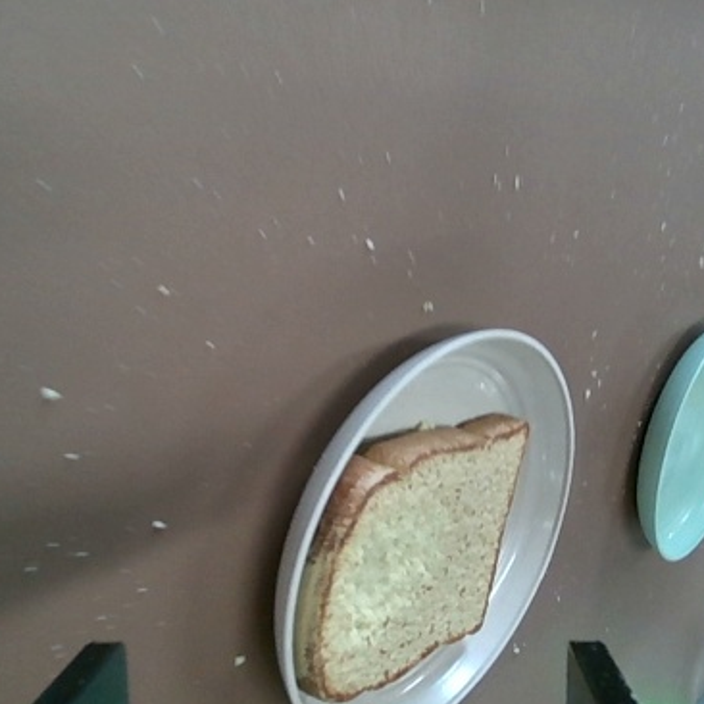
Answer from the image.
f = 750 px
<question>Give the sideways, vertical and forward/back distances from the fingertips to the plate located at (474, 376). I need it in inches.</question>
<answer>Right 1.8 in, up 1.8 in, forward 7.3 in.</answer>
<question>Exercise: find the lateral displacement from the fingertips to the slice. I need it in inches.</question>
<answer>Right 0.5 in.</answer>
<question>How far does the TCP still need to travel forward to reach the level of the slice (inches)?</question>
<answer>5.7 in.</answer>
